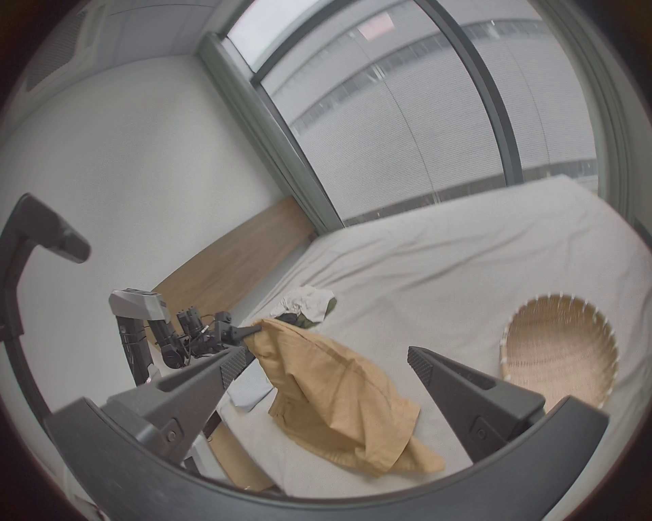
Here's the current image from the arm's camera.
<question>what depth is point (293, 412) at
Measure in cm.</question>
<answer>37.7</answer>
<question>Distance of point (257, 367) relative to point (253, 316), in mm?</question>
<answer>448</answer>
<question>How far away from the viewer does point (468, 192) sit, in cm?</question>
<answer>93.5</answer>
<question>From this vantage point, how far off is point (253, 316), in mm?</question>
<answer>975</answer>
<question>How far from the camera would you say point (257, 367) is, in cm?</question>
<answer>56.8</answer>
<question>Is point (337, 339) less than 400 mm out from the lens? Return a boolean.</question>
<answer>false</answer>
